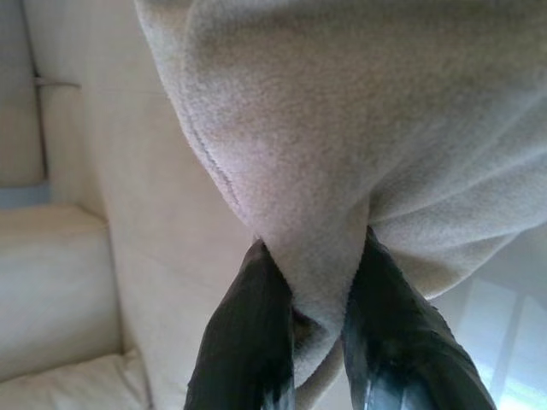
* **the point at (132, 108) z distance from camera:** 58 centimeters
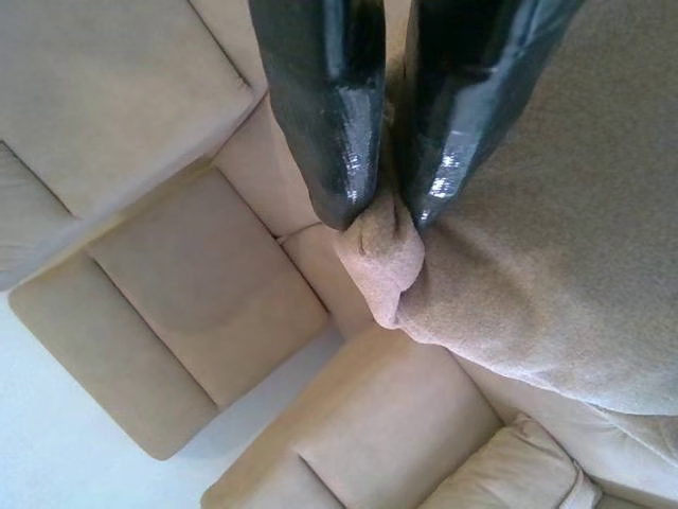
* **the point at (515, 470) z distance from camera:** 95 centimeters
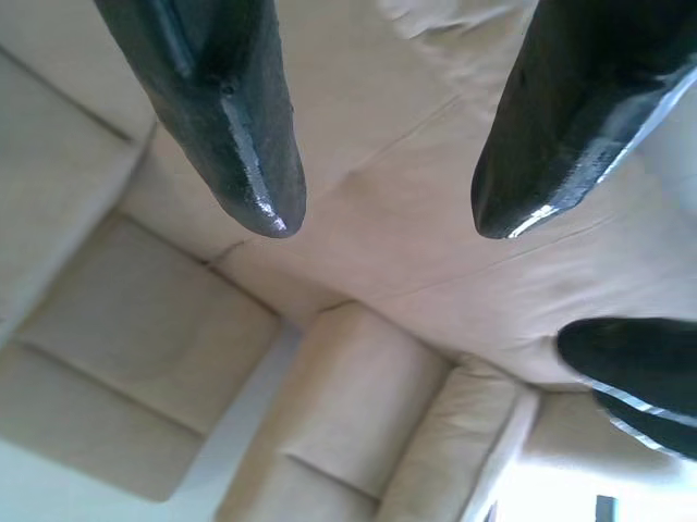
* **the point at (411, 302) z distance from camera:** 97 centimeters
